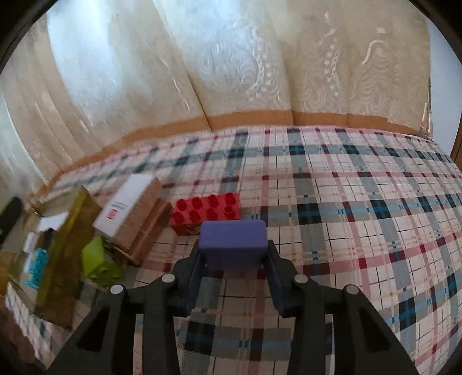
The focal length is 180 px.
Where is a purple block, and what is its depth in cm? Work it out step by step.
Position in the image: (234, 244)
Opposite edges: (198, 246), (267, 243)
Apparent size = sqrt((267 - 198)**2 + (246 - 243)**2) = 69 px
Real size ~ 3.9 cm
Depth = focal length * real size / apparent size = 180 * 3.9 / 69 = 10.2 cm
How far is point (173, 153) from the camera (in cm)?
28.3
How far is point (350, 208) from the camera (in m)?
0.146
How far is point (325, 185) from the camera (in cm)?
17.4
